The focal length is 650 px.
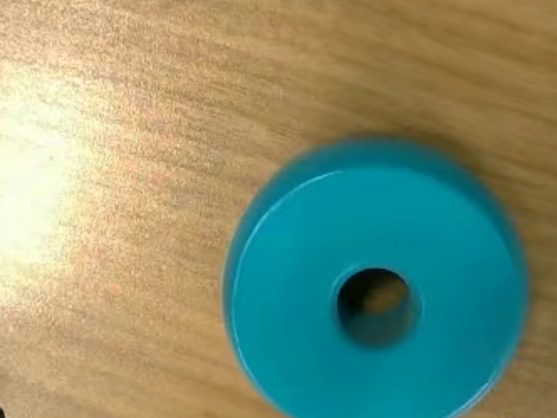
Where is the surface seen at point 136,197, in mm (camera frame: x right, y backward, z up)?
(-31, -146, 3)

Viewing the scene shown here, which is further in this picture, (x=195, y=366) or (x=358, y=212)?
(x=195, y=366)

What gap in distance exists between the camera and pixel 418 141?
0.14m

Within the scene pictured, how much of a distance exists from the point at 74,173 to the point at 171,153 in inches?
0.89

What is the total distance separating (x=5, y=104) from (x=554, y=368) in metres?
0.14

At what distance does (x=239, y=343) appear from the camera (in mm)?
130

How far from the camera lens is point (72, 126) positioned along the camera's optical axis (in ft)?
0.47

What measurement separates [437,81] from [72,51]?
0.254ft

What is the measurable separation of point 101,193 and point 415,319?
0.241ft

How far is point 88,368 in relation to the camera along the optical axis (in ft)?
0.52

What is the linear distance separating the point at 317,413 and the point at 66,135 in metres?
0.08

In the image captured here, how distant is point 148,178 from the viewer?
145 millimetres

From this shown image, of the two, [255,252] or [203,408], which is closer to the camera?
[255,252]

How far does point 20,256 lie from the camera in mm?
152

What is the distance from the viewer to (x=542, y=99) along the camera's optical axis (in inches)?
5.24

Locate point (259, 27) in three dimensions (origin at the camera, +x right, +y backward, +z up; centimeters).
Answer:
(-0.4, -13.6, 3.8)

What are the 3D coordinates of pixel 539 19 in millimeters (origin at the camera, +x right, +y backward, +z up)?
(53, -130, 39)

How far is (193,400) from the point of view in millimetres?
156

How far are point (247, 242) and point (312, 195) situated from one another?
0.61 inches

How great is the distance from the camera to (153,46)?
0.455 feet
